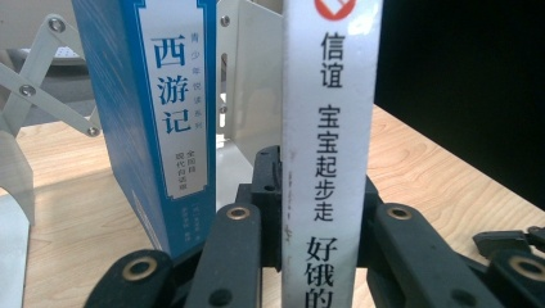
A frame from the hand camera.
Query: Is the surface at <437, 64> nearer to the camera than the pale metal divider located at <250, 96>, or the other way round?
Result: The pale metal divider located at <250, 96>
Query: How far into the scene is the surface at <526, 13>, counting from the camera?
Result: 0.739 m
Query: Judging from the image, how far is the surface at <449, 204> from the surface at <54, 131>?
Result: 0.479 m
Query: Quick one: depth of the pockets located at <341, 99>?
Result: Not in the image
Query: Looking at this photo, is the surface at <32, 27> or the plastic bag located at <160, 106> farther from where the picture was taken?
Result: Not in view
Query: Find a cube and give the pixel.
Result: No cube in this image
